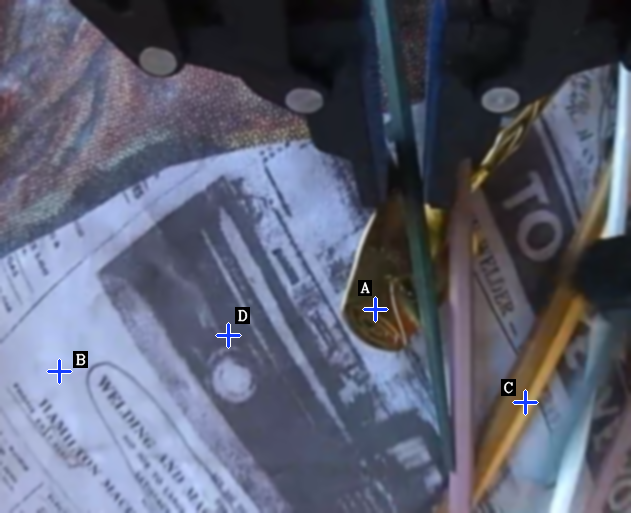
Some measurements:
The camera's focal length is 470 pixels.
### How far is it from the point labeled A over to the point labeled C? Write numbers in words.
Six centimetres

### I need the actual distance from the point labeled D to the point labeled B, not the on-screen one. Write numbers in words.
Six centimetres

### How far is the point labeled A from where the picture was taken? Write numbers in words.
Thirteen centimetres

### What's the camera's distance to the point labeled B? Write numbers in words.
Fourteen centimetres

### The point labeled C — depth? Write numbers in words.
Fourteen centimetres

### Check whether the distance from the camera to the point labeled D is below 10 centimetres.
No

